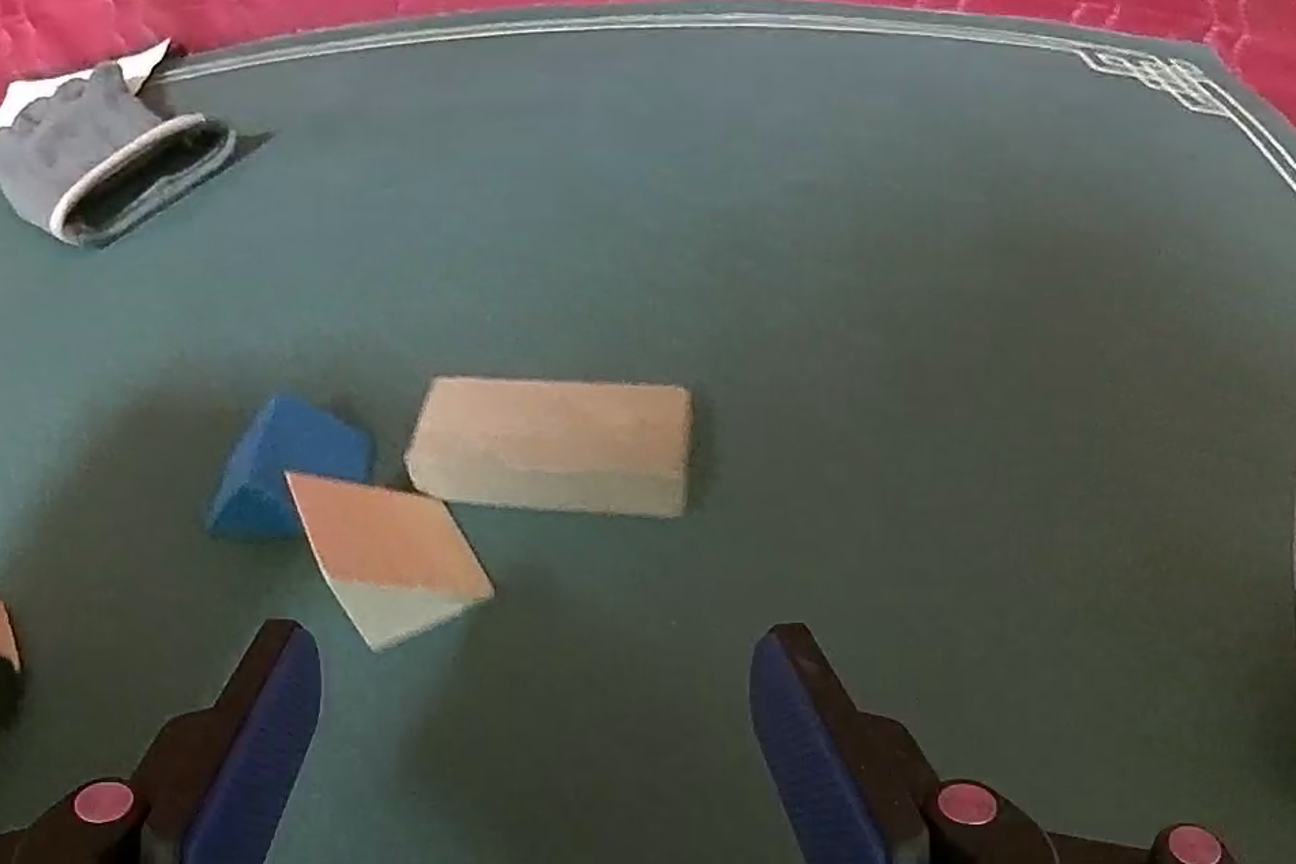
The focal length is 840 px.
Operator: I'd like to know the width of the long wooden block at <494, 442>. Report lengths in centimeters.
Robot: 2.8 cm
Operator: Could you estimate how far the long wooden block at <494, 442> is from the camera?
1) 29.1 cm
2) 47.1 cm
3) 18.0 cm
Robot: 3) 18.0 cm
